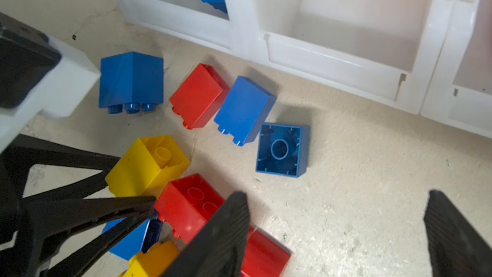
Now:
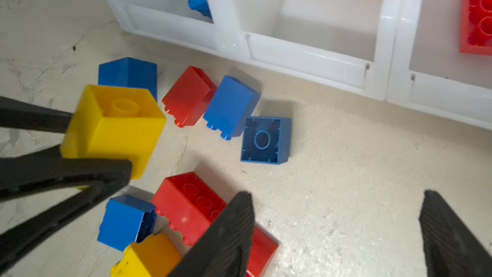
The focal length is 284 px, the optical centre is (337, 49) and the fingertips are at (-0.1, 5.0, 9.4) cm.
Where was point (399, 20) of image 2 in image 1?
[449, 29]
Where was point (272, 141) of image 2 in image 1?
[290, 151]
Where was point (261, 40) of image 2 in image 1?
[282, 42]
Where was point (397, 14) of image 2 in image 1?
[446, 23]
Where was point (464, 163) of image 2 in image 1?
out of view
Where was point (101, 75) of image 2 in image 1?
[103, 70]
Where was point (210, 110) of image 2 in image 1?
[222, 112]
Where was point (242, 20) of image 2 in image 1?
[261, 18]
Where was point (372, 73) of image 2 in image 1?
[408, 84]
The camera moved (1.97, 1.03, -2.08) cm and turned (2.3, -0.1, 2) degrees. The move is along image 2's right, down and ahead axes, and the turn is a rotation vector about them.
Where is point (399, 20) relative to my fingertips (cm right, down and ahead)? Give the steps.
In image 1: (449, 29)
Lens distortion: small
With the camera's turn undone = (449, 29) rotated by (-2.3, 0.1, -2) degrees = (449, 37)
Disparity in x = 449 - 399 = 50 px
Pixels from centre = 449 - 337 = 112 px
Depth = (focal length · move right - pixels from centre · move ahead) / disparity = (284 · 1.97 - 112 · (-2.08)) / 50 = (559.48 - (-232.96)) / 50 = 792.44 / 50 = 15.8 cm
Right of the camera = (x - centre x) · depth / focal length = (399 - 337) · 15.8 / 284 = 3.4 cm
Down from the camera = (y - centre y) · depth / focal length = (20 - 49) · 15.8 / 284 = -1.6 cm
Offset = (right, down, depth) - fingertips = (3.4, -1.6, 15.8) - (-0.1, 5.0, 9.4) = (3.5, -6.6, 6.4) cm
Between the fingers? no
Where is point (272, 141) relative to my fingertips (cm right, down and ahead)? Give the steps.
In image 1: (290, 151)
Lens distortion: small
With the camera's turn undone = (290, 151) rotated by (-2.3, 0.1, -2) degrees = (294, 166)
Disparity in y = 166 - 141 = 25 px
Pixels from centre = 166 - 49 = 117 px
Depth = (focal length · move down - pixels from centre · move ahead) / disparity = (284 · 1.03 - 117 · (-2.08)) / 25 = (292.52 - (-243.36)) / 25 = 535.88 / 25 = 21.4 cm
Right of the camera ≈ -4.9 cm
Down from the camera ≈ 6.4 cm
Offset = (right, down, depth) - fingertips = (-4.9, 6.4, 21.4) - (-0.1, 5.0, 9.4) = (-4.8, 1.4, 12.0) cm
Between the fingers? no
